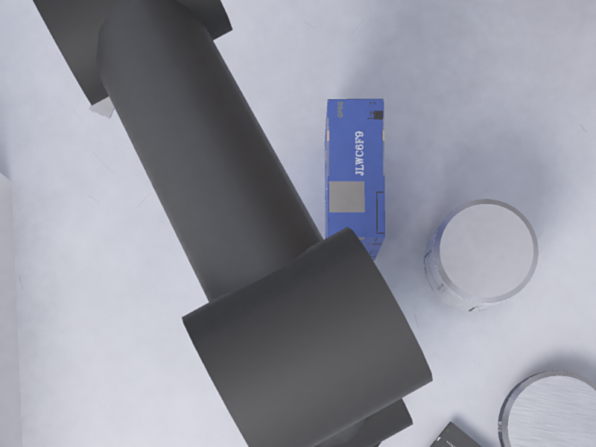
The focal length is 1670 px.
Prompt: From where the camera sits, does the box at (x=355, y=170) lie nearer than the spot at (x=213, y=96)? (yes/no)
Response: No.

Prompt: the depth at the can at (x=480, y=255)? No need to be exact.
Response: 118 cm.

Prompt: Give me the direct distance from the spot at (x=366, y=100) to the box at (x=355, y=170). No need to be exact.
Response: 5 cm.

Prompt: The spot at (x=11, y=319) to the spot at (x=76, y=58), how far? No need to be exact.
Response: 44 cm.

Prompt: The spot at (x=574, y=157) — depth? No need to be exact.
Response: 129 cm.

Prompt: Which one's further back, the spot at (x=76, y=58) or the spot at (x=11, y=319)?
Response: The spot at (x=11, y=319).

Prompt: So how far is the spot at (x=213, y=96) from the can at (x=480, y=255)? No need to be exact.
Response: 41 cm.

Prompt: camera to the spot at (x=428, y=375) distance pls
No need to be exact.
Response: 74 cm.

